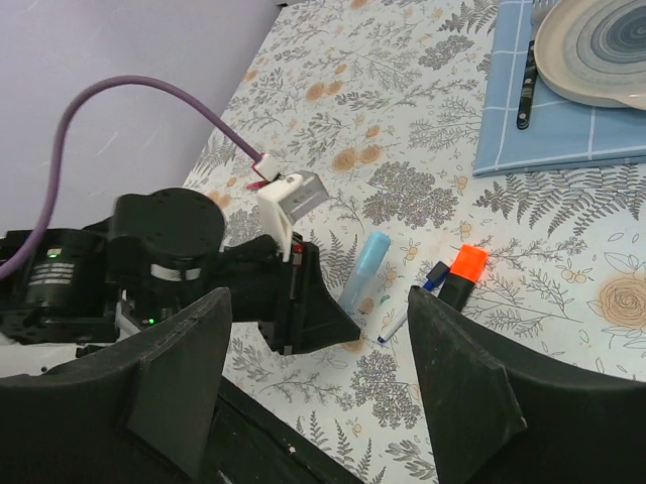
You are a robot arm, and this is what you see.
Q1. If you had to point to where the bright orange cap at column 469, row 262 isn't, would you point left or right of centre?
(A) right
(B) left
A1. B

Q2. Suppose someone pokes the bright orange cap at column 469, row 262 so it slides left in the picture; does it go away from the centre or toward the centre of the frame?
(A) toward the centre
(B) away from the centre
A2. A

